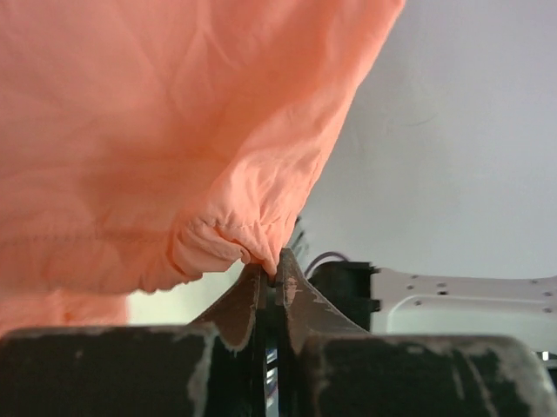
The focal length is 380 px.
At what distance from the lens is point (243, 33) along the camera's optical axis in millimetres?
182

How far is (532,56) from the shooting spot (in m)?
0.542

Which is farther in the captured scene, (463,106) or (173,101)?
(463,106)

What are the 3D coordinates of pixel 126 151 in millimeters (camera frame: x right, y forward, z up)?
(-74, 184, 28)

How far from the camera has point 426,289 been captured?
14.23 inches

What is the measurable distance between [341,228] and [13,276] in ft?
1.927

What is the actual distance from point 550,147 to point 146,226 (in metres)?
0.624

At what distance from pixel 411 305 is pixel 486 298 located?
0.221 feet

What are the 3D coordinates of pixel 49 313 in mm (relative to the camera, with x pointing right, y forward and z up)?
(-112, 182, -51)

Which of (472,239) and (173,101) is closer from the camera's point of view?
(173,101)

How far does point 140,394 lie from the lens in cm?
3.0

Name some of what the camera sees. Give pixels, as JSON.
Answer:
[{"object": "fabric", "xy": [121, 130]}]

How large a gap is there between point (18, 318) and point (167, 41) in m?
0.147

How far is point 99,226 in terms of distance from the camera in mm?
180

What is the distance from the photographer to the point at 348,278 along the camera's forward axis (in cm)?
38.2

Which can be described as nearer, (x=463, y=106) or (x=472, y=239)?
(x=463, y=106)

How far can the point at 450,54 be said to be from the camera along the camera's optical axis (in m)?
0.572

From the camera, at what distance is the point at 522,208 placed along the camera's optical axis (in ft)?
1.980
